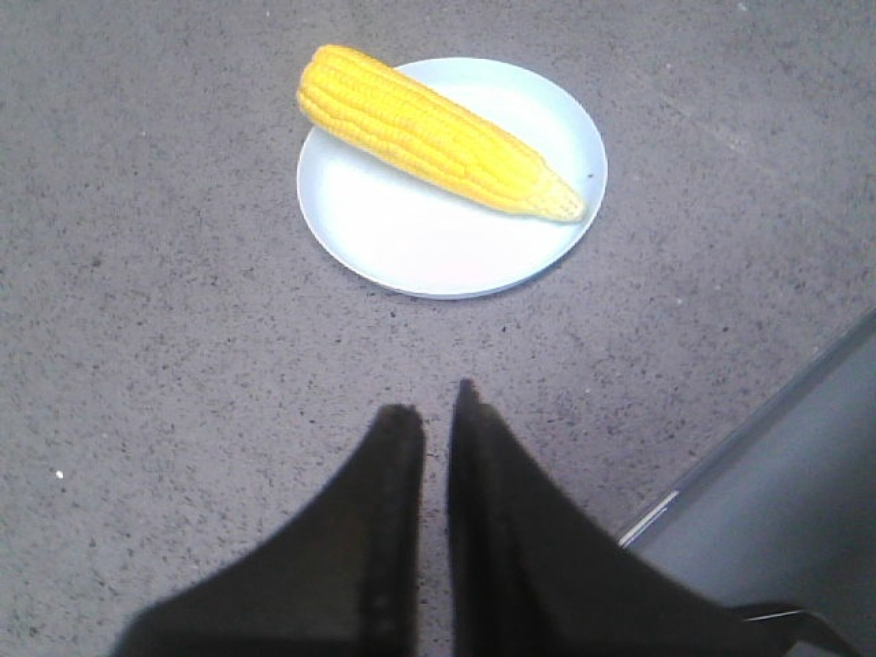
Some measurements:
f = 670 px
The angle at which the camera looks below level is 61 deg.
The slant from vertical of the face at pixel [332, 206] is 66 deg.
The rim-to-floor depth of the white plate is 16 mm.
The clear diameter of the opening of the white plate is 175 mm.
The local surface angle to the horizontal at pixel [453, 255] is 3 deg.
